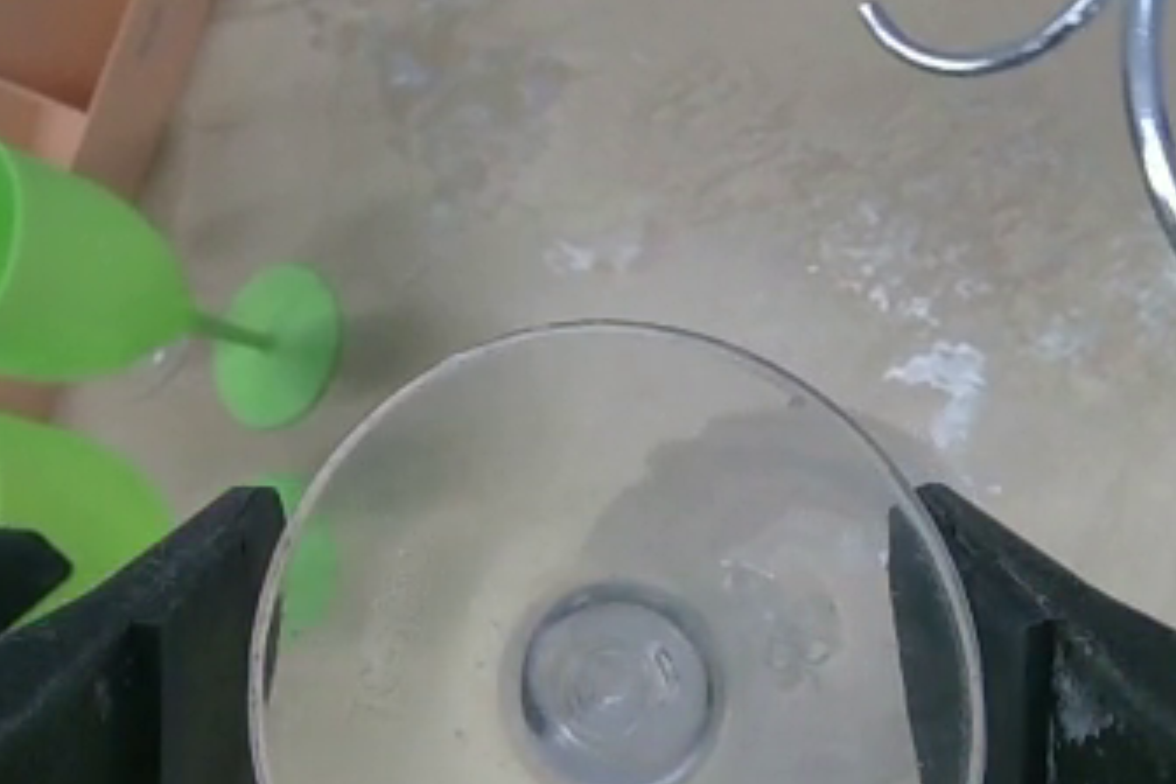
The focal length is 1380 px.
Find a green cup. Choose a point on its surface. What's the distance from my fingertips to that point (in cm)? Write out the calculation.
Where the fingertips would meet: pixel (593, 511), depth ≈ 15.0 cm
Green cup: pixel (15, 267), depth ≈ 45.8 cm
Forward = object depth - fingertip depth = 45.8 - 15.0 = 30.8 cm
Right of the fingertips ≈ -19.6 cm
Down from the fingertips ≈ -4.8 cm
Distance = sqrt(forward^2 + right^2 + down^2) = sqrt(30.8^2 + (-19.6)^2 + (-4.8)^2) = 36.8 cm
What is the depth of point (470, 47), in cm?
59.4
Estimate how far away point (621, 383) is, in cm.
13.4
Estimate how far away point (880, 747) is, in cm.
12.7
